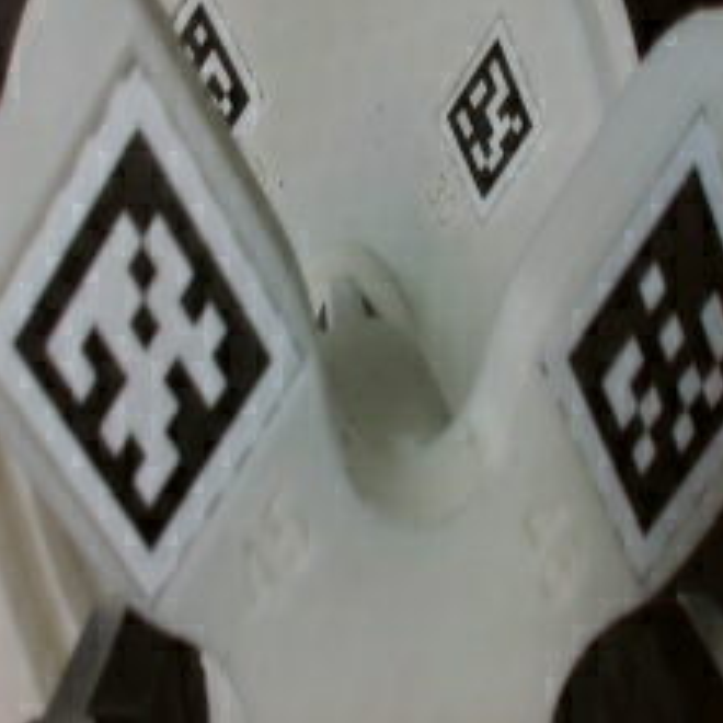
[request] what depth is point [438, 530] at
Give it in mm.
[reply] 63
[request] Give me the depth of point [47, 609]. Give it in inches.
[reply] 6.3
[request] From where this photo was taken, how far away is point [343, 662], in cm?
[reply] 6.5
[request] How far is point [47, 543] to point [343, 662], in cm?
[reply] 13.5
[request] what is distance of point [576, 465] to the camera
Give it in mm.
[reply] 62
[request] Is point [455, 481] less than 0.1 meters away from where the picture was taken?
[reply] Yes
